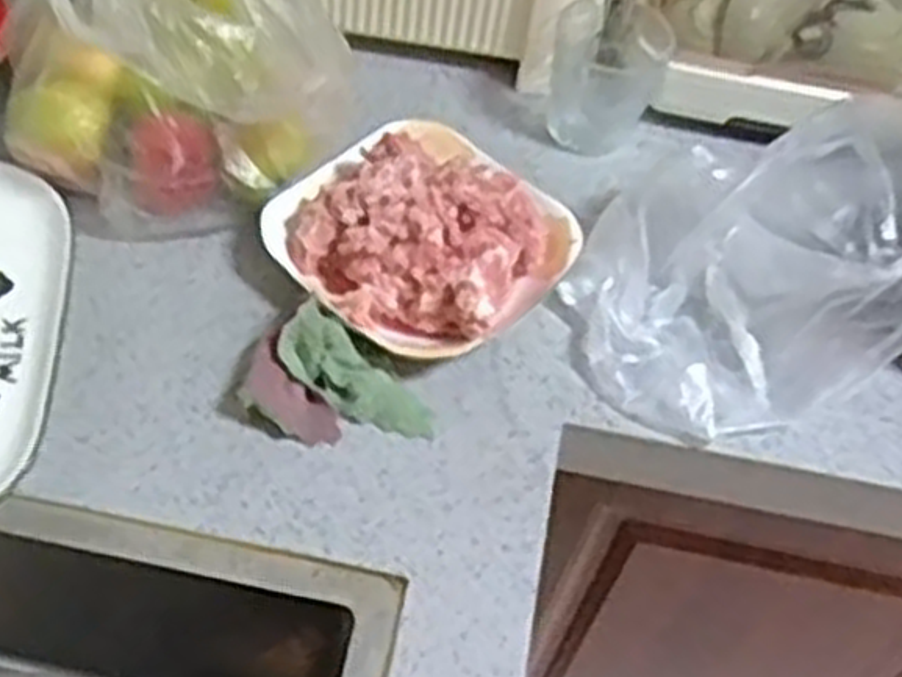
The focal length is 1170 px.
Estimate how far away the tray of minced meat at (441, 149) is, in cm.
76.3
